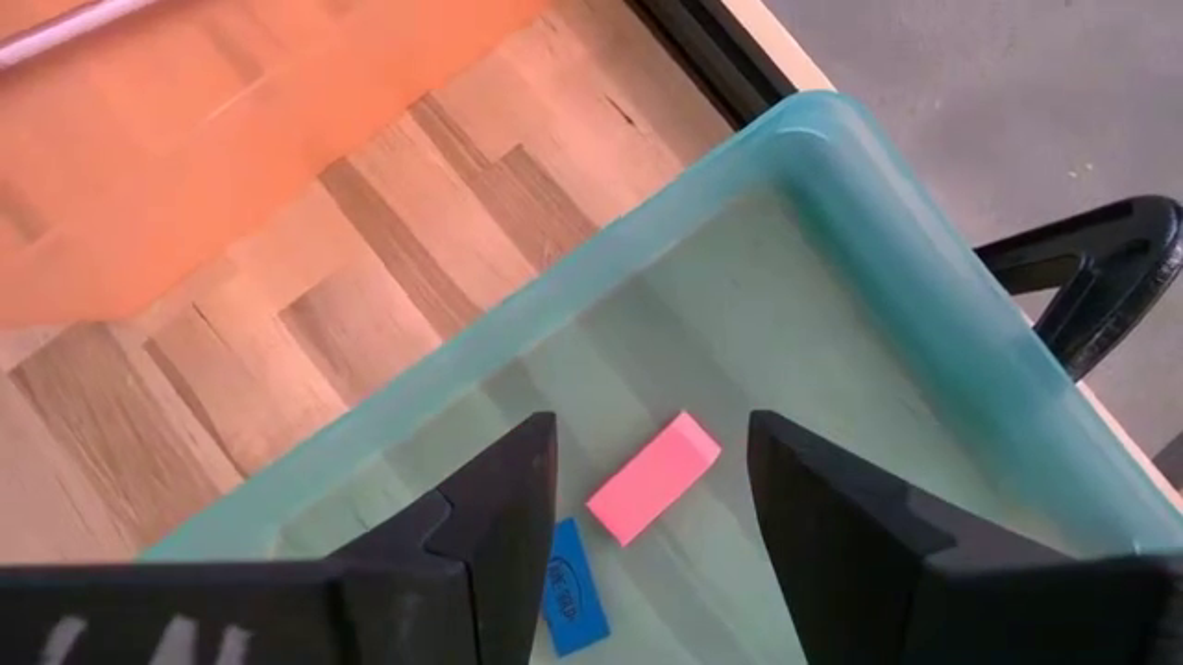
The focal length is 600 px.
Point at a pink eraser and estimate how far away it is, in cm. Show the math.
Position in the image: (671, 462)
Edge pixels: (604, 525), (705, 430)
Apparent span = √((705 − 604)² + (525 − 430)²) = 139 px
Actual span ≈ 5.1 cm
Distance from the camera = focal length × actual span / apparent span = 600 × 5.1 / 139 = 22.0 cm
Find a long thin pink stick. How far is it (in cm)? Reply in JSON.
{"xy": [47, 30], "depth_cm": 22.9}
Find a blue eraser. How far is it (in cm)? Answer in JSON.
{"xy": [573, 612], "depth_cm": 20.9}
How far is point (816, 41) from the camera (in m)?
1.170
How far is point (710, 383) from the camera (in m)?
0.230
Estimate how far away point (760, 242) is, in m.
0.235
